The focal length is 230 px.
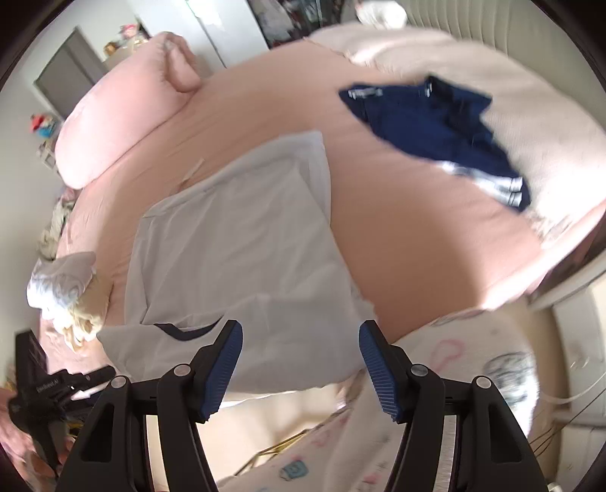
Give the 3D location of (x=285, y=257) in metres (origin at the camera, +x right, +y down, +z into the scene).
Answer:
(-0.019, -0.007, 0.257)

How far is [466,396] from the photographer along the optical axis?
6.1 centimetres

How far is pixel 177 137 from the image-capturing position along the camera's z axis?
0.542 m

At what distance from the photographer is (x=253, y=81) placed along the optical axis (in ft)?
1.922

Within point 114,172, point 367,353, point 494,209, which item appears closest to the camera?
point 367,353

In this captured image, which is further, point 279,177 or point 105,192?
point 105,192

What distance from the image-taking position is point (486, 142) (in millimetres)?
216

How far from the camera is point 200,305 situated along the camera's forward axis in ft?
0.867

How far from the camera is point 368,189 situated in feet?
0.888

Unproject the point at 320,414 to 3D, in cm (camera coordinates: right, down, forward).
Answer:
(4.4, 38.7, 52.2)

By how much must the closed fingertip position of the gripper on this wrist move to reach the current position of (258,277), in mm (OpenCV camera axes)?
(-50, -22, 127)

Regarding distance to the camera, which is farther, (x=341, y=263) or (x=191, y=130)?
(x=191, y=130)

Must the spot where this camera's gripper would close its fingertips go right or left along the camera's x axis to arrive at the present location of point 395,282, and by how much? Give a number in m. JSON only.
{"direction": "right", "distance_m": 0.088}

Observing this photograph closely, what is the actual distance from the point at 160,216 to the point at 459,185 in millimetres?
490

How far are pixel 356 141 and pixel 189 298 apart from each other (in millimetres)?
322

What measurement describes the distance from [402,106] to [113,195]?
0.814 metres

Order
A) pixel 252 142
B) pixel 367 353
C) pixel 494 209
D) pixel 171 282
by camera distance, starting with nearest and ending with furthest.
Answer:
pixel 367 353 < pixel 494 209 < pixel 171 282 < pixel 252 142

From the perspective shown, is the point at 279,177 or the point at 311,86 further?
the point at 311,86

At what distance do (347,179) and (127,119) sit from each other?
3.070 feet

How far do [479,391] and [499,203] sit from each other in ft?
0.867

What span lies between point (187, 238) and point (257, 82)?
1.914 ft

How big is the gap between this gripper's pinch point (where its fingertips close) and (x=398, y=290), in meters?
0.123

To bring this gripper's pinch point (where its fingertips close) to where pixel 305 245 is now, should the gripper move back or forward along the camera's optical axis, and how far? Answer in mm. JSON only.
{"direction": "forward", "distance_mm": 127}

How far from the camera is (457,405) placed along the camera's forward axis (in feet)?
0.197

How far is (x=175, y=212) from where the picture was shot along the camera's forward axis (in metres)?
0.368

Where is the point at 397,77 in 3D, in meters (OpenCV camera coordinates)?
(0.221, -0.438, 0.391)

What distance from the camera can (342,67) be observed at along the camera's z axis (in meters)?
0.476
